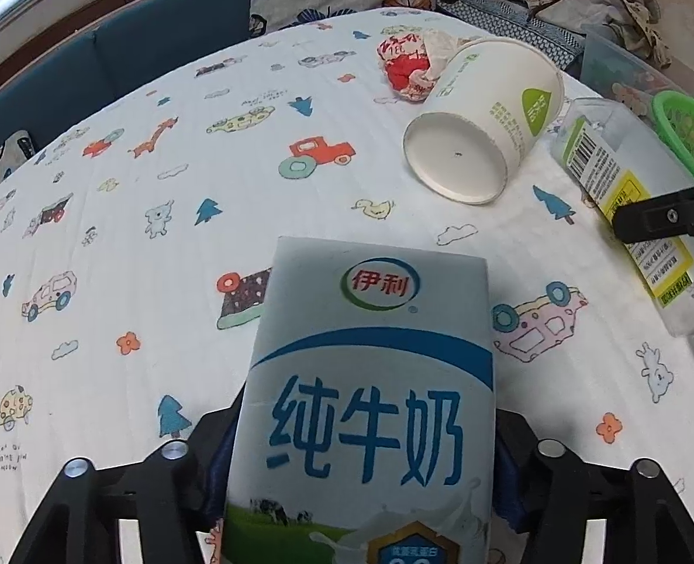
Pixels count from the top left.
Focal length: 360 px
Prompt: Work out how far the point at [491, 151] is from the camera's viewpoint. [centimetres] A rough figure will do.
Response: 13 centimetres

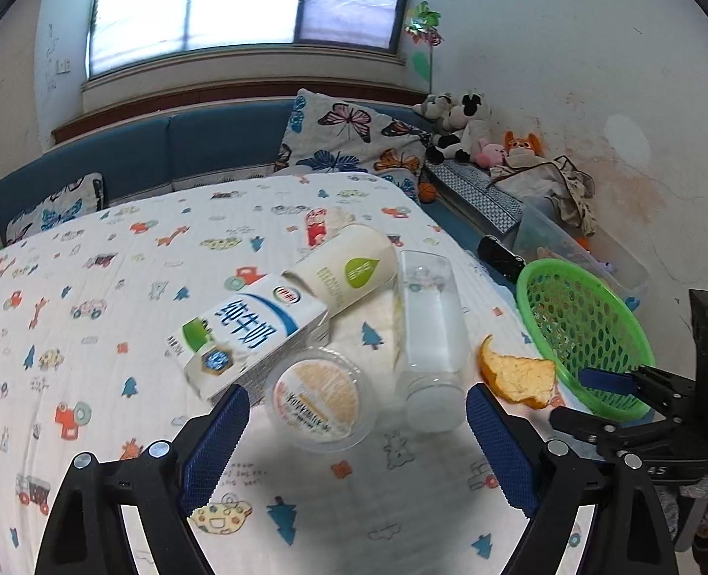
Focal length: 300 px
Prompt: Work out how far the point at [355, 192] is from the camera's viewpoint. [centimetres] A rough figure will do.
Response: 48 centimetres

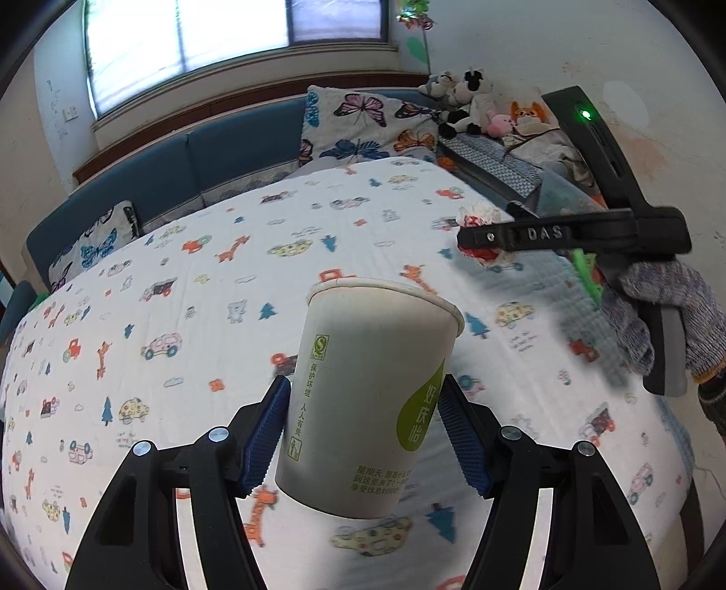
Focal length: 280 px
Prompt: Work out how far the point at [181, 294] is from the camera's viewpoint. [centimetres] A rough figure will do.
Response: 26 centimetres

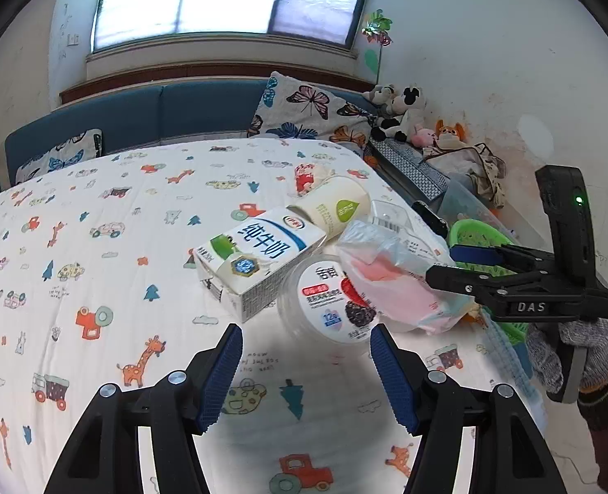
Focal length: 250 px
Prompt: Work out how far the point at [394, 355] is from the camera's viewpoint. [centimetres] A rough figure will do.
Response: 9 centimetres

